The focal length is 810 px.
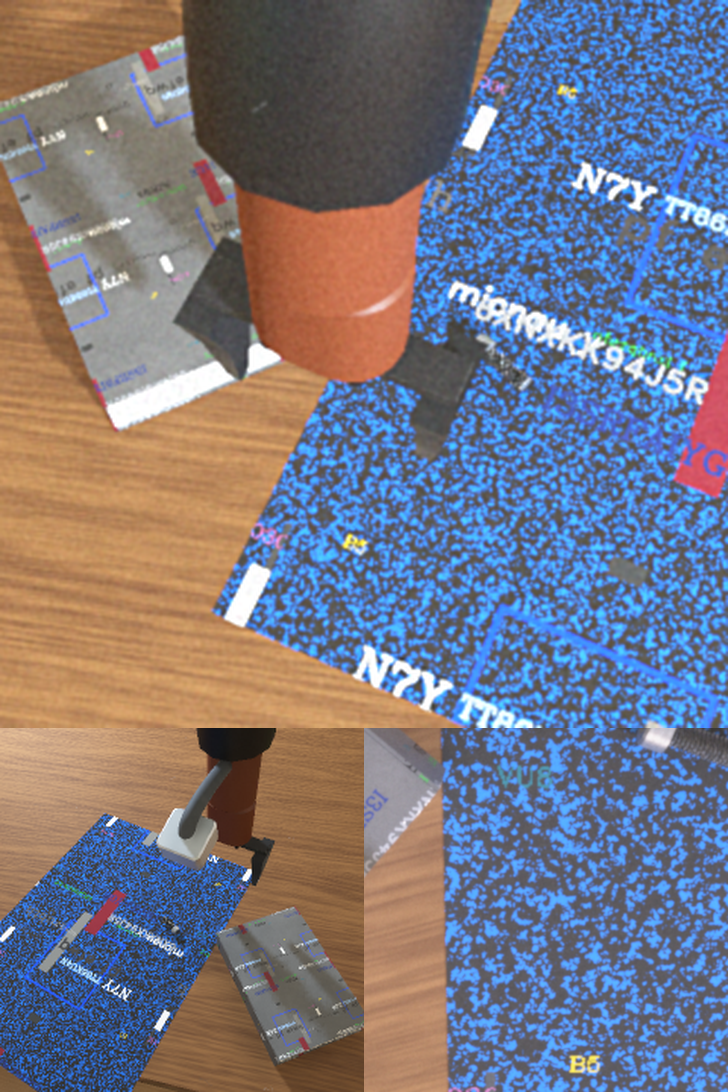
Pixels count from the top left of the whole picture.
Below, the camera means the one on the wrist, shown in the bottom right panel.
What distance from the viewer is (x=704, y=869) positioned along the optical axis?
0.788ft

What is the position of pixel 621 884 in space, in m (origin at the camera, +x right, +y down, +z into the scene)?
(0.022, -0.008, 0.240)

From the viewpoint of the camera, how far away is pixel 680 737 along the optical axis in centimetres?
21.7

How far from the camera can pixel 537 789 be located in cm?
22.9

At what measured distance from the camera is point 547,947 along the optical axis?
0.246 m

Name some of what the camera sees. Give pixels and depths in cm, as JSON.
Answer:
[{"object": "bolt", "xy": [691, 739], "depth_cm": 21.7}]

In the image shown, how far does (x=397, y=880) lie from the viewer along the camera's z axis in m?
0.236

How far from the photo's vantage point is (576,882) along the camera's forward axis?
23.9 cm

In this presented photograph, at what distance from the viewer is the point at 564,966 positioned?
24.9cm

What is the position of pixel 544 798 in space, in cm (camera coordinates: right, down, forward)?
(-0.1, -3.2, 23.0)

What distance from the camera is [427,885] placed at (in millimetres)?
237
